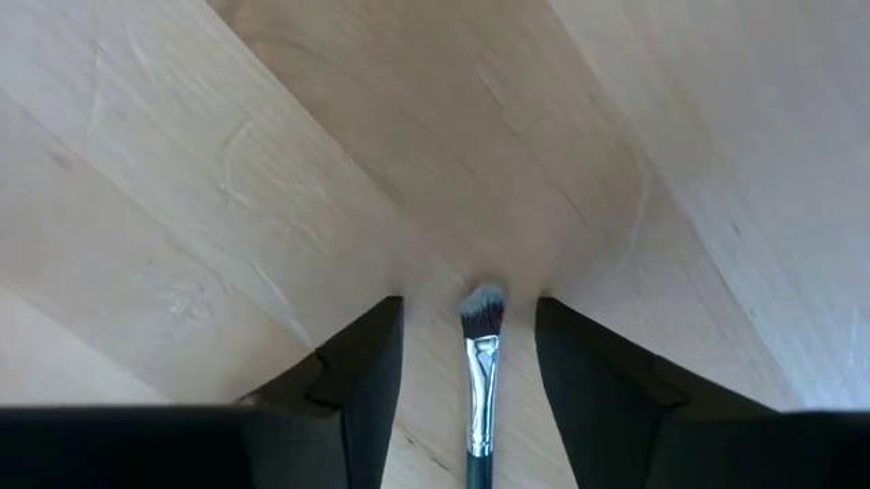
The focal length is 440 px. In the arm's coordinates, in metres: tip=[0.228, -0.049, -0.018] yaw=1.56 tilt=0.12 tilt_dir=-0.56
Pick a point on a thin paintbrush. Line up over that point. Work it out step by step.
Thin paintbrush: at (479, 374)
Going straight down, the gripper lands at: (475, 316)
Error right in the image ≈ 0.001 m
Error up in the image ≈ -0.017 m
Image right, in the arm's axes = (cos(yaw), sin(yaw)) = (cos(1.56), sin(1.56)) = (0.011, 1.000)
Image up, in the arm's axes = (-sin(yaw), cos(yaw)) = (-1.000, 0.011)
Move = error right · image right + error up · image up = 0.001 · (0.011, 1.000) + (-0.017) · (-1.000, 0.011) = (0.017, 0.001) m
Goal = tip + move = (0.228, -0.049) + (0.017, 0.001) = (0.245, -0.048) m
Distance to move = √(0.017² + 0.001²) = 0.017 m
Lined up before the move (within 0.02 m)? 0.017 < 0.02, so yes
